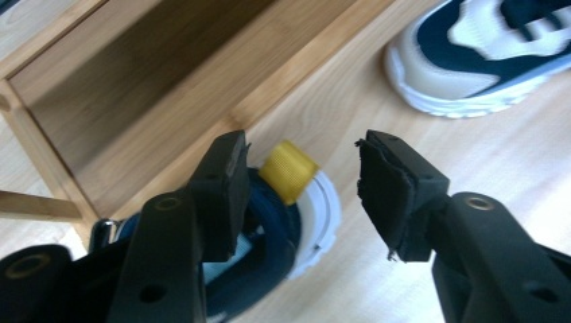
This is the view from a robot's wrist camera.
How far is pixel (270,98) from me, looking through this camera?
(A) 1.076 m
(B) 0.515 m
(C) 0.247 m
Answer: (C) 0.247 m
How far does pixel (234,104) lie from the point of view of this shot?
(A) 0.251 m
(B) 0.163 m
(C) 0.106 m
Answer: (A) 0.251 m
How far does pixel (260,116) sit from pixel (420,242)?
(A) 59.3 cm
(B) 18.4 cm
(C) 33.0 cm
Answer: (B) 18.4 cm
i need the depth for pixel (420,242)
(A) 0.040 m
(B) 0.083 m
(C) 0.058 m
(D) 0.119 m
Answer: (B) 0.083 m
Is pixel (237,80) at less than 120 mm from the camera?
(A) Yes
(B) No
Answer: (B) No
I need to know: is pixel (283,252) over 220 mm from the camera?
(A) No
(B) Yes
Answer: (A) No
